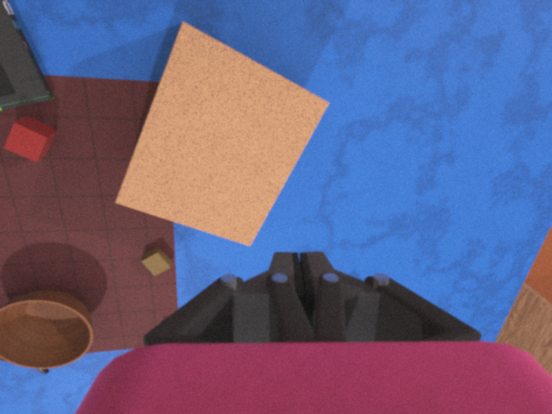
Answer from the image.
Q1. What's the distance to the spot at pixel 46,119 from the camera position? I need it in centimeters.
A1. ~36.3 cm

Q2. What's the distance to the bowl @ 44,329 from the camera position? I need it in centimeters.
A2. ~47.4 cm

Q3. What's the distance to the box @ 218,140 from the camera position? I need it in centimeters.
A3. ~32.1 cm

